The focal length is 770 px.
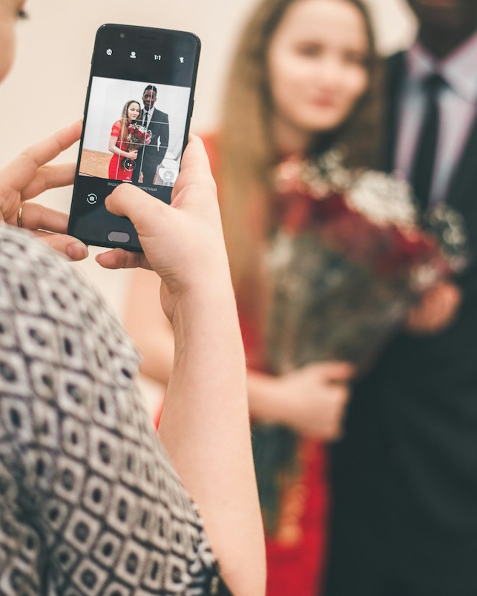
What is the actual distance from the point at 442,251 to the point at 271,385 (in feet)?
1.31

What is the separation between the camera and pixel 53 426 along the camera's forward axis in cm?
40

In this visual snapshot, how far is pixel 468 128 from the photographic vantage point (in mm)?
1436

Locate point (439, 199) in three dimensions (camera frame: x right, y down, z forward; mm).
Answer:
(389, -191, 1464)

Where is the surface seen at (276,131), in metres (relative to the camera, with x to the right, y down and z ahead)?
(0.08, -0.34, 1.54)

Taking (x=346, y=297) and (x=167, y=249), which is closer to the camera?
(x=167, y=249)

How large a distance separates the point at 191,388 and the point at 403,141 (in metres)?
1.11

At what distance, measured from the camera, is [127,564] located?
0.43m

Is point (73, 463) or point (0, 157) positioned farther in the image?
point (0, 157)

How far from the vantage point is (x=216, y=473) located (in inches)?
20.4

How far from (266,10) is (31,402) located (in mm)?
1294

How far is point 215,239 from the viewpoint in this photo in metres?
0.55

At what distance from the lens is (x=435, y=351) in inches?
56.9

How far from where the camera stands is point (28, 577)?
1.42 feet

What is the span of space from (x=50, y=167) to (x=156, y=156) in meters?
0.12

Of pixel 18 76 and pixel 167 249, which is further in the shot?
pixel 18 76

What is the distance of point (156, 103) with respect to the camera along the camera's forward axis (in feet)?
2.12

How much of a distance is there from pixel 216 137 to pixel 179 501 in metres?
1.15

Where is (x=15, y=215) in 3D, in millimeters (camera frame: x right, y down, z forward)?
(-196, -73, 678)

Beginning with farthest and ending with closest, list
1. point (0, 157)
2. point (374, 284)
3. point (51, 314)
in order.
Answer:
1. point (0, 157)
2. point (374, 284)
3. point (51, 314)

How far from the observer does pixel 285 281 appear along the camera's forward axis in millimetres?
1400

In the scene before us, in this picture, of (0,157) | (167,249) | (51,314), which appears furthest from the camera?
(0,157)

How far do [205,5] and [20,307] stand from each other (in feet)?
6.16
